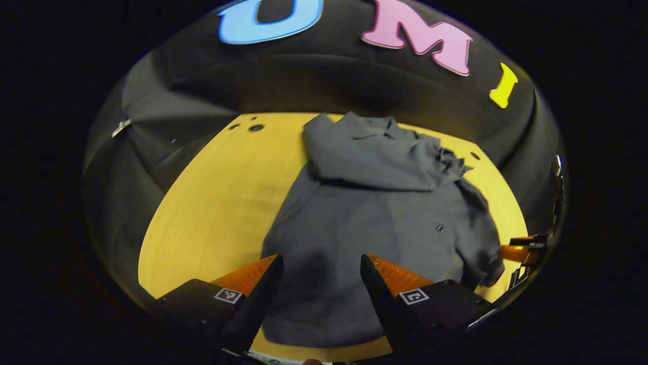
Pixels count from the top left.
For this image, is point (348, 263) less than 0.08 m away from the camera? no
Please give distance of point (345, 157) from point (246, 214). The distance is about 0.226 m.
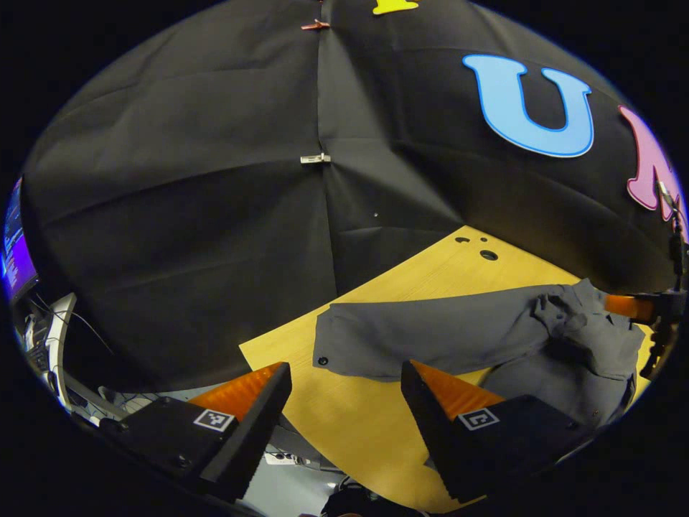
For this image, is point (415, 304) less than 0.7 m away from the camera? yes
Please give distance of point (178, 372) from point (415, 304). The distance is about 0.983 m.
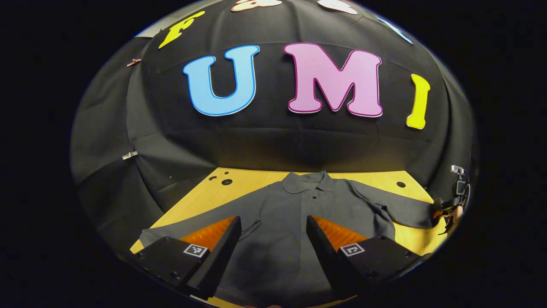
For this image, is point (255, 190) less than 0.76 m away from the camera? yes
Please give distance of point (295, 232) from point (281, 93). The distance is about 0.478 m.
